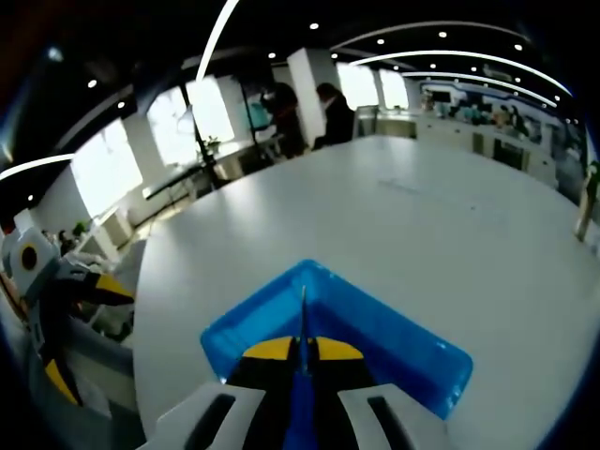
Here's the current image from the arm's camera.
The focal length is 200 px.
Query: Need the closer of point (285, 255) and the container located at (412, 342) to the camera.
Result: the container located at (412, 342)
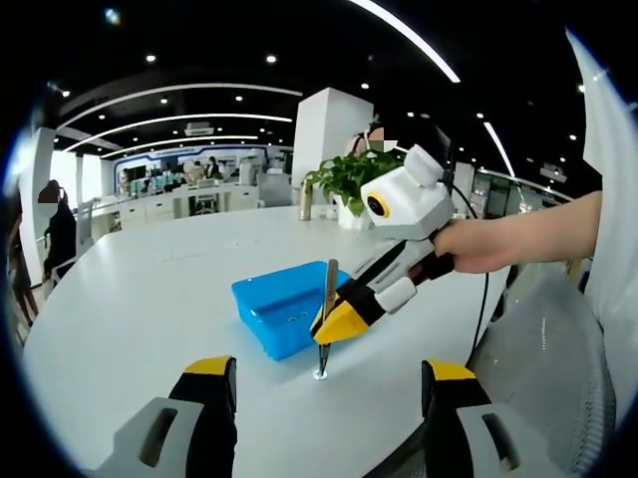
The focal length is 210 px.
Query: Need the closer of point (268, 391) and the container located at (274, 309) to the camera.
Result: point (268, 391)
